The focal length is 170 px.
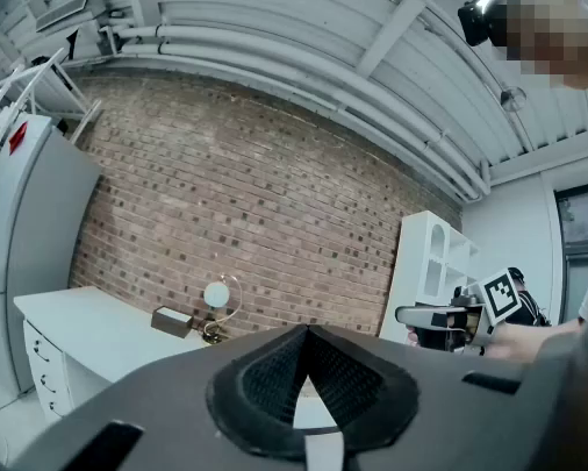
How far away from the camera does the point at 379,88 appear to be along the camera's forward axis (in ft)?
3.071

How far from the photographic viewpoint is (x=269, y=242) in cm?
109.8

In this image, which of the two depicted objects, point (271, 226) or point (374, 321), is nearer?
point (271, 226)

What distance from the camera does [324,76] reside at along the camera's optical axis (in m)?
1.012

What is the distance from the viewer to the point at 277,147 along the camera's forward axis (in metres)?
1.192

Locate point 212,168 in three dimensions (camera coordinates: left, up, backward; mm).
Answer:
(539, 441, -1064)

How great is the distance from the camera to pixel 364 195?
4.338ft

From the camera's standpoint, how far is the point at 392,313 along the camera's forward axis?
110.2 cm

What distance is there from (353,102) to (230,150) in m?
0.968

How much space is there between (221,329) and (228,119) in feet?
4.714

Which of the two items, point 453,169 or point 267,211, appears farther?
point 453,169

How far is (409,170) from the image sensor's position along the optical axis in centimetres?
152.7

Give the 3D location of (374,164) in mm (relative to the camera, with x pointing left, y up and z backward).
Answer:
(-708, 635, -1402)

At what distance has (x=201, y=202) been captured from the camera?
1026 millimetres

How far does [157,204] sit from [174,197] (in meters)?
0.123

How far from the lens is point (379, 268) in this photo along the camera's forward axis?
4.181ft

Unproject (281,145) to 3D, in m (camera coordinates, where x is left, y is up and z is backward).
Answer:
(0.094, 0.653, -1.203)

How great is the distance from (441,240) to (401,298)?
0.567 meters

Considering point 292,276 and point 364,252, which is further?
point 364,252

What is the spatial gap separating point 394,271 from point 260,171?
4.080 feet

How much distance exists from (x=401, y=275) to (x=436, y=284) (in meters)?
0.280
